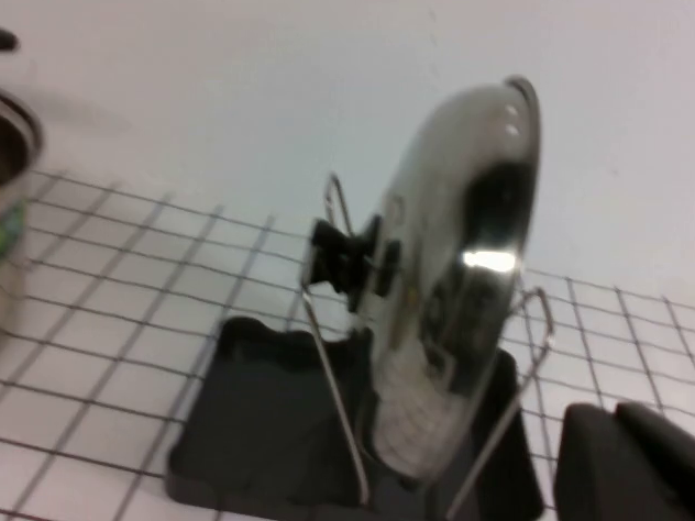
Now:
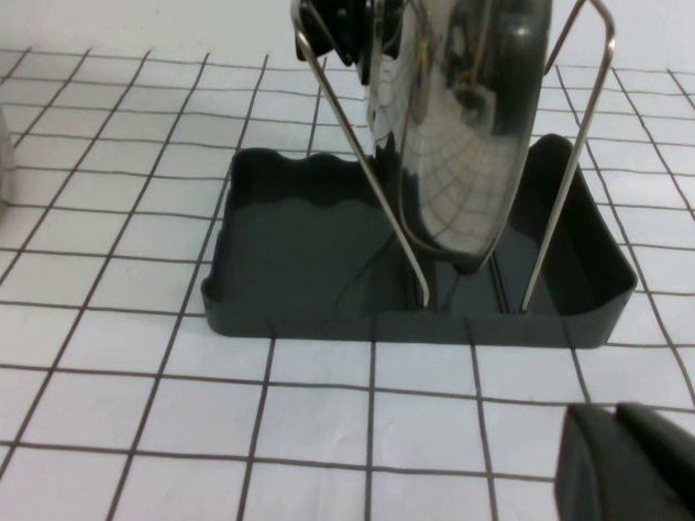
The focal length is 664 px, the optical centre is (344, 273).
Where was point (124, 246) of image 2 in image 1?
[106, 394]
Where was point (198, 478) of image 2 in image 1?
out of view
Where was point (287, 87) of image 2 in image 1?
[283, 251]
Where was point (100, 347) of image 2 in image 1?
[63, 496]
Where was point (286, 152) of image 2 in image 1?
[270, 318]
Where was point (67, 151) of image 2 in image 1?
[74, 286]
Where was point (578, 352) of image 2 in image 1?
out of view
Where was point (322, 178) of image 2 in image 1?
[295, 352]
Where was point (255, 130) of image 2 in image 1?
[247, 290]
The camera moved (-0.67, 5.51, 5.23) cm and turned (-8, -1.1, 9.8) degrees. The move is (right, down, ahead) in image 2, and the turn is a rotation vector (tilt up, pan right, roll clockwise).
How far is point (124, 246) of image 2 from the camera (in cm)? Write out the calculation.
In image 1: (106, 394)
Lens distortion: small
Without the rotation = (106, 394) rotated by (8, 1.1, -9.8) degrees = (140, 336)
Shift in y = 336 - 246 = 90 px
Pixels from centre = 336 - 273 = 63 px
Depth = (focal length * move down - pixels from centre * move ahead) / shift = (664 * 5.51 - 63 * 5.23) / 90 = (3658.64 - 329.49) / 90 = 3329.15 / 90 = 37.0 cm
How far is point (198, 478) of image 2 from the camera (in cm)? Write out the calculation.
In image 1: out of view, so can't triangulate
Depth by eye: about 27.4 cm
